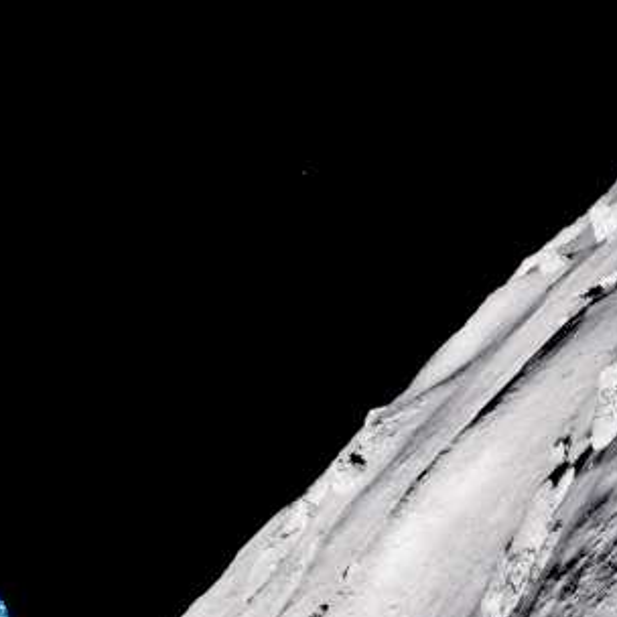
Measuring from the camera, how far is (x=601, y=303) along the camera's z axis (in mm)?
16360

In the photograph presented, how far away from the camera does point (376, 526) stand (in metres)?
35.9

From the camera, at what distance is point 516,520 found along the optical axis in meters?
12.0

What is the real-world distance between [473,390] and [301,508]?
40.1 metres

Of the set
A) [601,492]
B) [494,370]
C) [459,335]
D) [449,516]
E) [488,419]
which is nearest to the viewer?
[601,492]

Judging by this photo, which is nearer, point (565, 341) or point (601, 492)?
point (601, 492)

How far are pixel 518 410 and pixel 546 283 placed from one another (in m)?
47.6

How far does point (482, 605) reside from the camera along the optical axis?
10324mm

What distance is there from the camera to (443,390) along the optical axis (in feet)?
197

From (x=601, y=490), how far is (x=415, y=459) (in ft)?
108

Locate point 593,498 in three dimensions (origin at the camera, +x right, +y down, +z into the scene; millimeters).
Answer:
(3766, 2500, 7825)

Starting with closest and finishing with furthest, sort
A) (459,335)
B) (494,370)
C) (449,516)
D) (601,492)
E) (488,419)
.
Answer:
(601,492) → (449,516) → (488,419) → (494,370) → (459,335)

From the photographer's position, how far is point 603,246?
33586mm

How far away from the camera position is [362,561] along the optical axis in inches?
785

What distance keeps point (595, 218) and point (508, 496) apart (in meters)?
35.2

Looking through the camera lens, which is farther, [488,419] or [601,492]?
[488,419]

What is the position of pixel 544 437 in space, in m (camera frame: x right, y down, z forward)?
(5.24, 2.85, 13.41)

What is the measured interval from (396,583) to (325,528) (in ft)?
132

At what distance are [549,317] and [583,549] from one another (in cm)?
2608

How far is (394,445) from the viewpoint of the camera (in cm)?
5644

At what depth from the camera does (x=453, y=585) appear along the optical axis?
1352 centimetres

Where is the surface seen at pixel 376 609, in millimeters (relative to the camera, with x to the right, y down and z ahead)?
(1980, 8634, 17561)

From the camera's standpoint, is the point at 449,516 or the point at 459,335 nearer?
the point at 449,516
